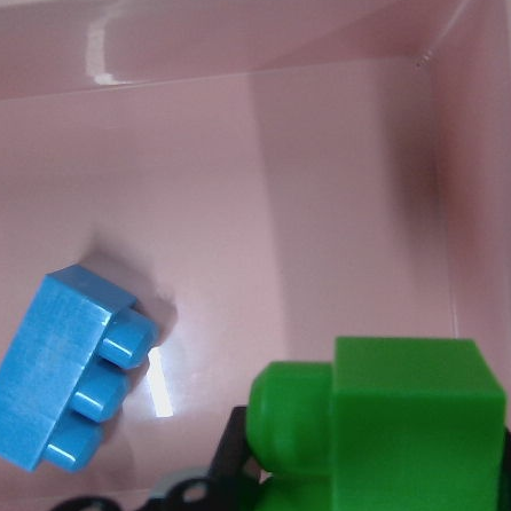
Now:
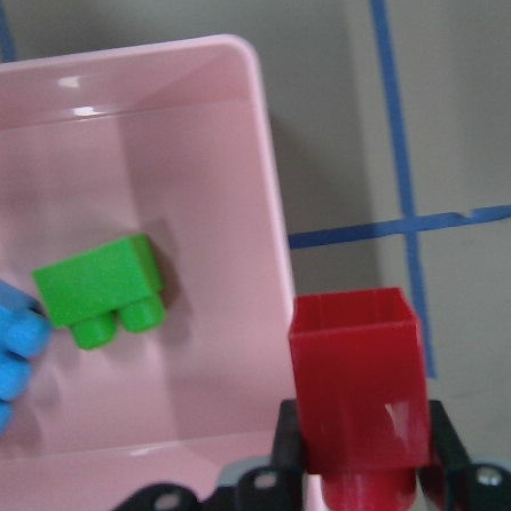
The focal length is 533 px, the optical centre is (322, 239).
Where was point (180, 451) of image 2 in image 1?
hidden
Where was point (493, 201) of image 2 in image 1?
out of view
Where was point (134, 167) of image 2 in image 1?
[264, 137]
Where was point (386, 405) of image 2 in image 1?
out of view
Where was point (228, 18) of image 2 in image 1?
out of view
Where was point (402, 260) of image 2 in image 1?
out of view
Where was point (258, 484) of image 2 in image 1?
on the gripper
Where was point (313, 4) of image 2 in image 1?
out of view
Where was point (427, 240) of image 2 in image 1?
out of view
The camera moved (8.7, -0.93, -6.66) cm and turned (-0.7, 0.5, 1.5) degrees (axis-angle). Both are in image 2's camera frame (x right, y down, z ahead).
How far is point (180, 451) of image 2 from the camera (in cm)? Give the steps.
Match in image 1: hidden, so can't triangulate
Estimated depth ≈ 35.1 cm
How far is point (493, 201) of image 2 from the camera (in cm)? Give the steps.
Match in image 1: out of view, so can't triangulate
Estimated depth ≈ 34.5 cm
